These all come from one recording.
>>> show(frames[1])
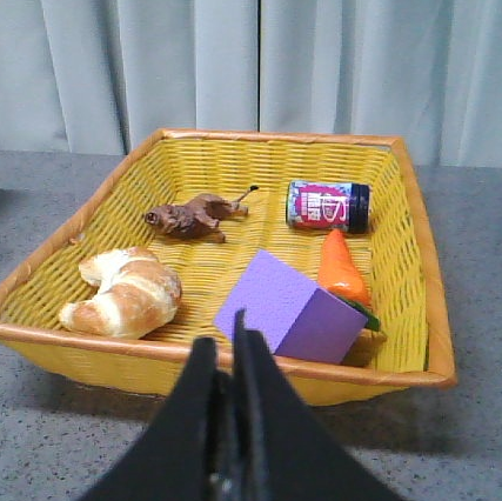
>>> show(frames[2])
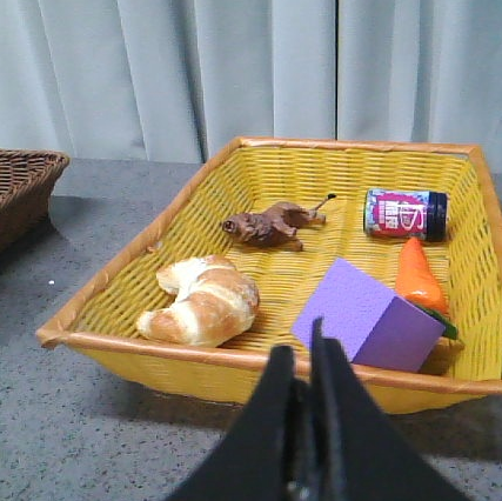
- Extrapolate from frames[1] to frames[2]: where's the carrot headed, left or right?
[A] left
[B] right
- B
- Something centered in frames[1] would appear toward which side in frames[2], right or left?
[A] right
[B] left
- A
